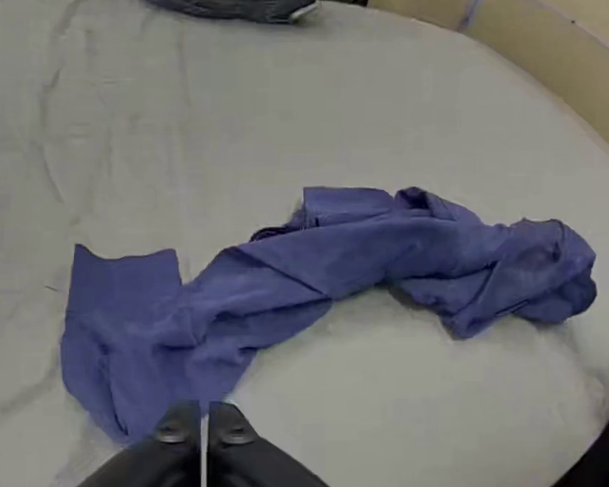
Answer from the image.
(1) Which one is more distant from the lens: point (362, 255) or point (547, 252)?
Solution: Point (547, 252)
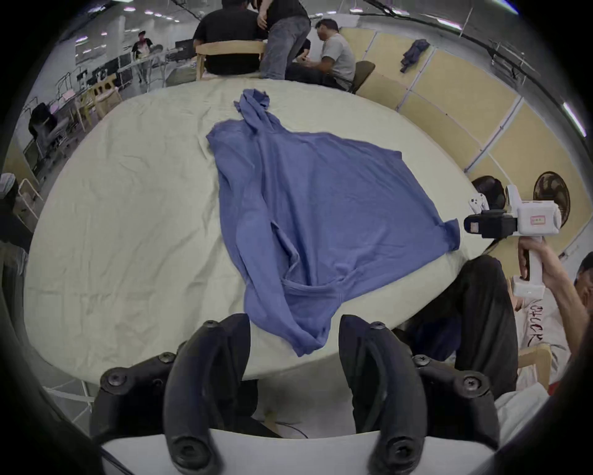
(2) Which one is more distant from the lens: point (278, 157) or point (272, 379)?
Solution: Point (278, 157)
